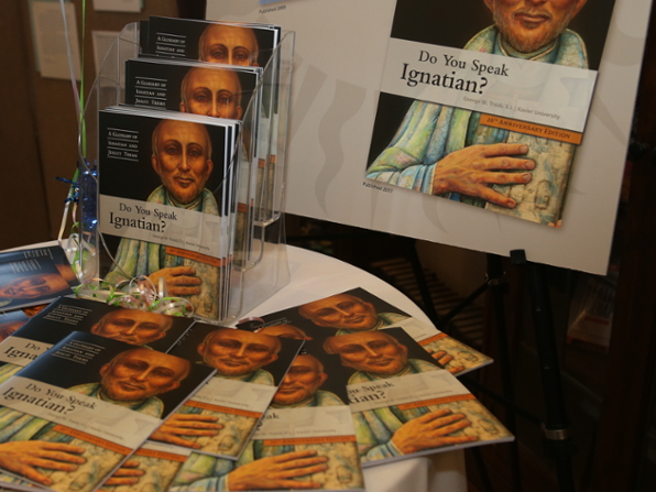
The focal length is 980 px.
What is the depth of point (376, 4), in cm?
105.4
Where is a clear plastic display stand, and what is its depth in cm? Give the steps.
Location: (240, 175)
Edges: (101, 65), (288, 281)
Apparent size = sqrt((288 - 101)^2 + (281 - 65)^2) = 286 px
Physical size: about 30.1 cm
Depth = focal length * physical size / apparent size = 980 * 30.1 / 286 = 103.1 cm
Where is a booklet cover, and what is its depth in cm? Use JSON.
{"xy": [72, 414], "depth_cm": 80.2}
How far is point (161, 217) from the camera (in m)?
0.981
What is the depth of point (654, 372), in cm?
116.8
